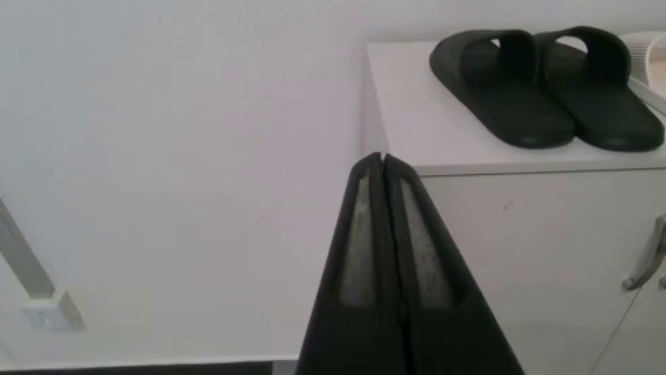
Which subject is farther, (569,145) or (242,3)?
(242,3)

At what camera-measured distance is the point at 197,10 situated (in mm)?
431

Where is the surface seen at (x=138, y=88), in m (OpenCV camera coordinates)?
(-0.205, -0.104, 0.473)

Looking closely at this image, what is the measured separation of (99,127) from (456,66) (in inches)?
15.31

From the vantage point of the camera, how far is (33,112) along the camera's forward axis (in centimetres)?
48.4

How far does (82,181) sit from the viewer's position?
0.536m

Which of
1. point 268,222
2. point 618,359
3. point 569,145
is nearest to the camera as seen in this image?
point 569,145

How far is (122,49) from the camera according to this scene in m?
0.449

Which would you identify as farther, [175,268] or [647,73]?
[175,268]

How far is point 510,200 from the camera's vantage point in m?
0.281

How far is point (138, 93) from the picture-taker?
477 millimetres

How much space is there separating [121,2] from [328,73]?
20.9cm

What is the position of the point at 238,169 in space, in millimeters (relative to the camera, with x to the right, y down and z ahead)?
(-114, -22, 537)

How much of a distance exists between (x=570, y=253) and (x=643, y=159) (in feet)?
0.270

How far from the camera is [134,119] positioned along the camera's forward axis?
0.493 m

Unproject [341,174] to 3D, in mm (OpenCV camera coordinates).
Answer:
(9, -16, 545)

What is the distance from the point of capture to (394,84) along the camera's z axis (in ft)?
1.153

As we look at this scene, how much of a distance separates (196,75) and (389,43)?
202 mm

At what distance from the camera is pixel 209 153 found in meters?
0.523

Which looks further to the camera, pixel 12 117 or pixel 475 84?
pixel 12 117

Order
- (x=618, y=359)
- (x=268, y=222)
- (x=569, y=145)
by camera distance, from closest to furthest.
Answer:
(x=569, y=145)
(x=618, y=359)
(x=268, y=222)

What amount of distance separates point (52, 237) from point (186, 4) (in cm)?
36.5

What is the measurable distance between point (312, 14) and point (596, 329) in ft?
1.277
